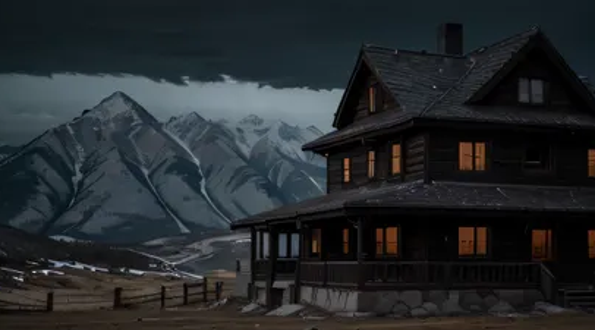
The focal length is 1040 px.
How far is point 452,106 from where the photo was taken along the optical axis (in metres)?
44.0

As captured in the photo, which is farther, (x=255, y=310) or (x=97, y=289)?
(x=97, y=289)

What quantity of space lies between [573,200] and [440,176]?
570 centimetres

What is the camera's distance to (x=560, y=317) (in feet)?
117

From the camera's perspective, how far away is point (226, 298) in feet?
173

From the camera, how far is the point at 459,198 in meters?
40.4

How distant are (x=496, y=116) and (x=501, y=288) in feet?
24.7

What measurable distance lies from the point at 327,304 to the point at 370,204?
5.44 m

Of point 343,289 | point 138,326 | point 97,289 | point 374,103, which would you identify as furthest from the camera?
point 97,289

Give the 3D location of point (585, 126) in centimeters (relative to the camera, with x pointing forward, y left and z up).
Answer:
(4475, -1255, 167)

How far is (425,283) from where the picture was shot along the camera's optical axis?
39.9 meters

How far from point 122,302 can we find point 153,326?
2039cm

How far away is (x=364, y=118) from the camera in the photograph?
50409mm

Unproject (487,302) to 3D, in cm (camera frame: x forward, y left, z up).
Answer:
(4012, -739, -537)

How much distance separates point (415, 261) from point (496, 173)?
22.3ft

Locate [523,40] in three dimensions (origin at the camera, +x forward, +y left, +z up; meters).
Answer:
(45.91, -10.08, 5.55)

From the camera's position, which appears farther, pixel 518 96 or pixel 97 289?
pixel 97 289

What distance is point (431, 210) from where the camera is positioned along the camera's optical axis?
39013mm

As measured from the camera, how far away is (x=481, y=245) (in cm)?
4342

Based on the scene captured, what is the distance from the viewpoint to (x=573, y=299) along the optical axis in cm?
4042

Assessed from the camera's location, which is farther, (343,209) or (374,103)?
(374,103)

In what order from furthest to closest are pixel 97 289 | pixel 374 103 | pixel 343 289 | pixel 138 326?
pixel 97 289
pixel 374 103
pixel 343 289
pixel 138 326

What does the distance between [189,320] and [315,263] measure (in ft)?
24.8
